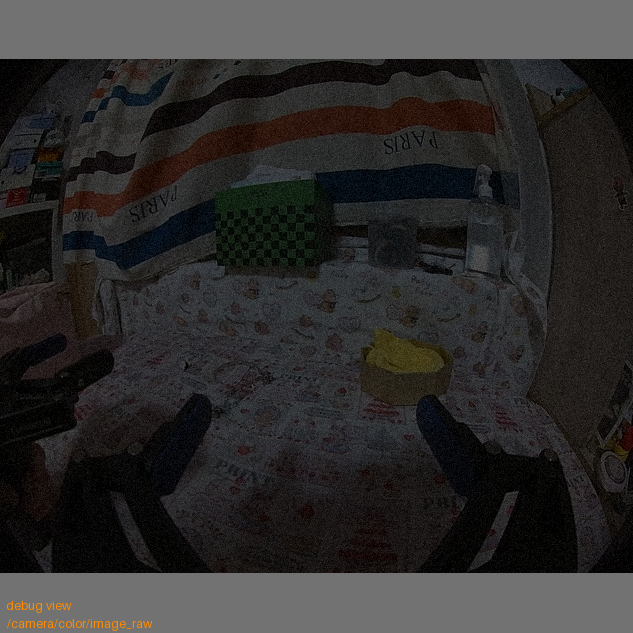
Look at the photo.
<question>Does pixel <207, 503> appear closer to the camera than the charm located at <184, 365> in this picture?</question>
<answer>Yes</answer>
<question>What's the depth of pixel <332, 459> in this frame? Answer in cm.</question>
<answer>18.9</answer>
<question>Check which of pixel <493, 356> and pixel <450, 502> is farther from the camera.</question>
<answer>pixel <493, 356></answer>
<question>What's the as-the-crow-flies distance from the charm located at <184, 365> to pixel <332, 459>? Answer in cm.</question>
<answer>26.0</answer>
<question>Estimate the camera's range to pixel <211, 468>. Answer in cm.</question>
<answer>16.9</answer>
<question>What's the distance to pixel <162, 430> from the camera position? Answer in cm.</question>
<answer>6.7</answer>
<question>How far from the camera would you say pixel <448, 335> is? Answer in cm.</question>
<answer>34.4</answer>
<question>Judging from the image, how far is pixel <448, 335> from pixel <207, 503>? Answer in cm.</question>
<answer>38.1</answer>
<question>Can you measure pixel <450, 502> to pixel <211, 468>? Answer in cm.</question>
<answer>20.2</answer>
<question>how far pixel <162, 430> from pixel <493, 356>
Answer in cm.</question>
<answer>42.2</answer>
